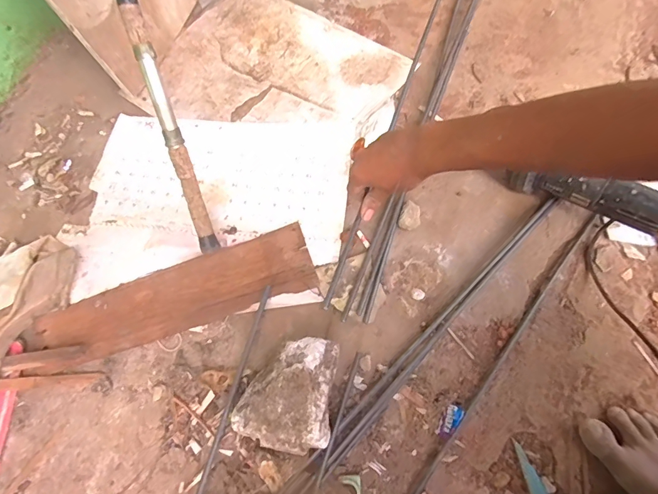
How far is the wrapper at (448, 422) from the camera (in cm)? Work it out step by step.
Opposite edges: (459, 404), (441, 436)
Physical size: about 4.5 cm
Size in pixels = sqrt((459 - 441)^2 + (436 - 404)^2) = 37 px
Focal length: about 400 px
Distance from the camera = focal length * physical size / size in pixels = 400 * 4.5 / 37 = 48.6 cm
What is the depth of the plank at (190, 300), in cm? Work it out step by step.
Opposite edges: (29, 349), (309, 252)
Physical size: about 42.7 cm
Size in pixels = sqrt((309 - 29)^2 + (349 - 252)^2) = 296 px
Distance from the camera = focal length * physical size / size in pixels = 400 * 42.7 / 296 = 57.7 cm
